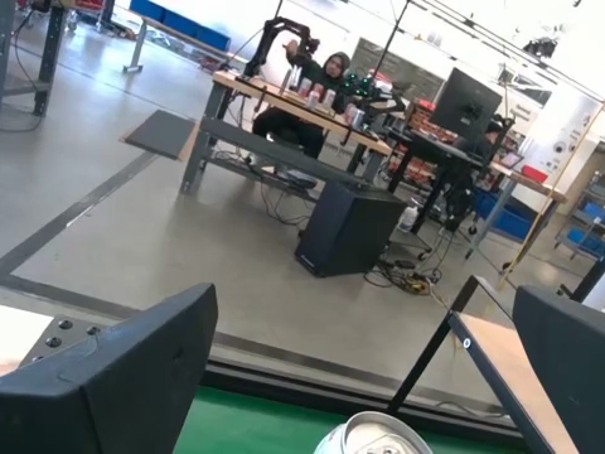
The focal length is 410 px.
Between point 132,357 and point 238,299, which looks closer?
point 132,357

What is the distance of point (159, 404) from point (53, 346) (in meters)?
0.267

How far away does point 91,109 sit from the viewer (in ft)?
12.209

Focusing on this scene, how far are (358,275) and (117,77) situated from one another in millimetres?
3419

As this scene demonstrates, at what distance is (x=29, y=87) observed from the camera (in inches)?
117.61

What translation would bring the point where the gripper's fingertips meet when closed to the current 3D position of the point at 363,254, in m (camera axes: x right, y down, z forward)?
(0.389, 0.158, 2.559)

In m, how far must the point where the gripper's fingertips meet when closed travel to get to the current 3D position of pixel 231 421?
0.277

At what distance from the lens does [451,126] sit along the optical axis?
3.029m

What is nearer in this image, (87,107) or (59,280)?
(59,280)

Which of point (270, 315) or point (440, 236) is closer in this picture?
point (270, 315)

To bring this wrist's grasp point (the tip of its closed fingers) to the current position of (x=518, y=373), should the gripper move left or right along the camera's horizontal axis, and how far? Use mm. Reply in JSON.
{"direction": "right", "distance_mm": 126}

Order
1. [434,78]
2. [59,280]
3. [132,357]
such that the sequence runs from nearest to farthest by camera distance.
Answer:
[132,357] < [59,280] < [434,78]

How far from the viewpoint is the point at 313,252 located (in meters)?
2.570

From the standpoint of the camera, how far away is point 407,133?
298.2 centimetres

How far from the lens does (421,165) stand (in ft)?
11.633

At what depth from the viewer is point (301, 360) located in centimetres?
182.9

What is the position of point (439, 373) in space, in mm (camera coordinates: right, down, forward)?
(739, 791, 2139)

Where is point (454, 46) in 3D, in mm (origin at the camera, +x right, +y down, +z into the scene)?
(1717, -2041, 4494)

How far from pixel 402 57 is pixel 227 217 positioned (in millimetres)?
2757

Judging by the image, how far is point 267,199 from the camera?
3.484 metres

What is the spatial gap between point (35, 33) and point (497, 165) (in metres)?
4.522

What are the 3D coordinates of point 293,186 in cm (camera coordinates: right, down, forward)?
(-6.5, -31.1, 313.4)

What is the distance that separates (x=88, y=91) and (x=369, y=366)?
147.71 inches

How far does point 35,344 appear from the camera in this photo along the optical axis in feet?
0.962

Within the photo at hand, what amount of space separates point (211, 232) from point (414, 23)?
3419 millimetres

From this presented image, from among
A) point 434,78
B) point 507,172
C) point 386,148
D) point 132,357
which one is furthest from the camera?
point 434,78

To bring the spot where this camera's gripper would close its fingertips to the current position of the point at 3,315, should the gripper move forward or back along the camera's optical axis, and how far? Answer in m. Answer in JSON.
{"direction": "forward", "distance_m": 0.214}
